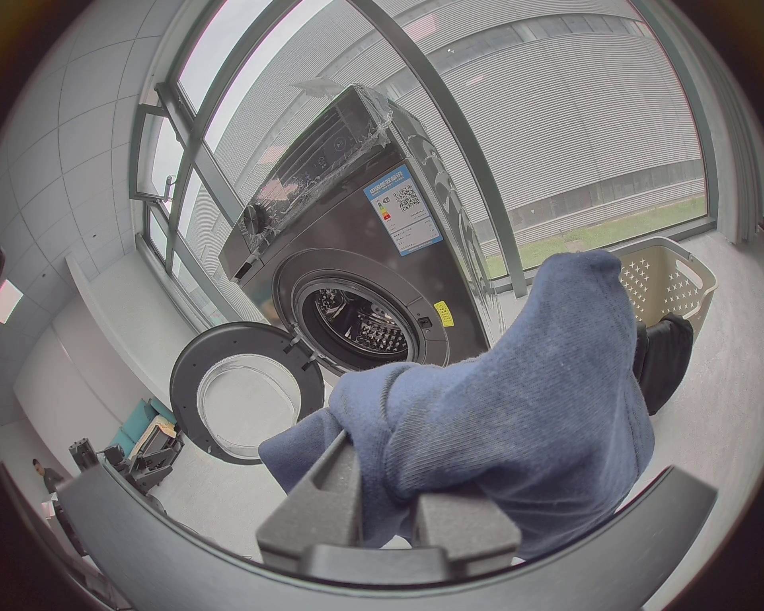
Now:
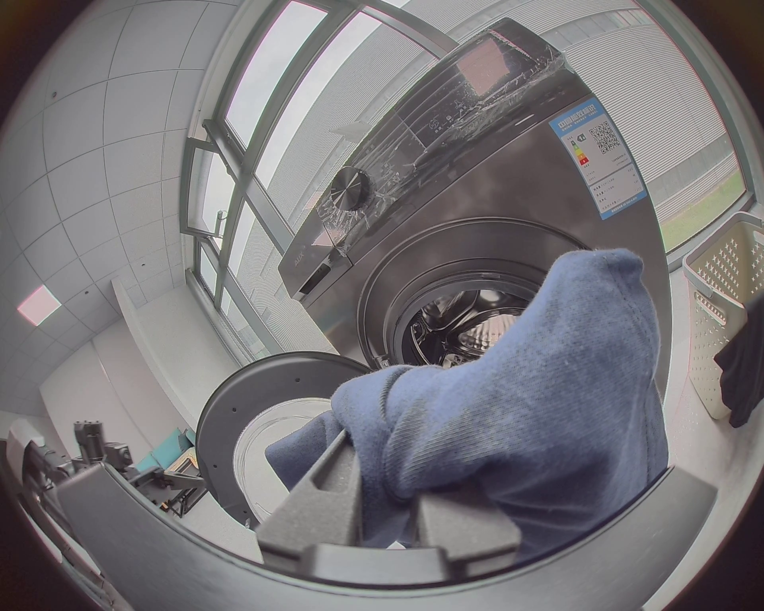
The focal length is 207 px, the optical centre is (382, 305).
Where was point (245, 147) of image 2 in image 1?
[195, 112]
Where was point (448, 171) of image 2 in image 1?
[308, 216]
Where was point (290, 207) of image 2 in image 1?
[237, 170]
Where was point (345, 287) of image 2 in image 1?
[263, 277]
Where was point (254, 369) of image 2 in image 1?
[205, 337]
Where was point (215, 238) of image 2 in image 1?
[164, 201]
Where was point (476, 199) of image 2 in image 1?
[325, 236]
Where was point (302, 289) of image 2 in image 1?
[236, 275]
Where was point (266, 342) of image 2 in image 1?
[217, 303]
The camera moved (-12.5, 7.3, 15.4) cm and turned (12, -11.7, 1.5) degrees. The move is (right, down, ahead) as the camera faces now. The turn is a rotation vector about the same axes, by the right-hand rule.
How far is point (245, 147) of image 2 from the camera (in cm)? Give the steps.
Same point in image 1: (195, 112)
Lens distortion: too large to triangulate
Estimated depth ≈ 125.6 cm
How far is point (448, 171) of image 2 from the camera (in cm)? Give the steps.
Same point in image 1: (308, 216)
Lens distortion: too large to triangulate
Estimated depth ≈ 19.1 cm
